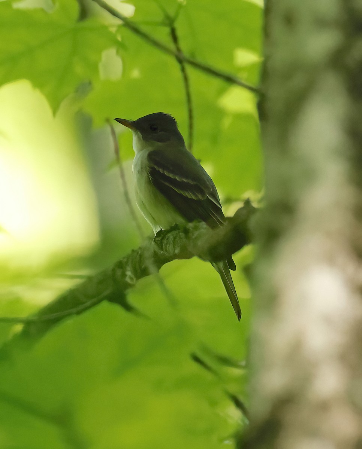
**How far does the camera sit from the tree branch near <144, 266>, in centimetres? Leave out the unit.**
50.7

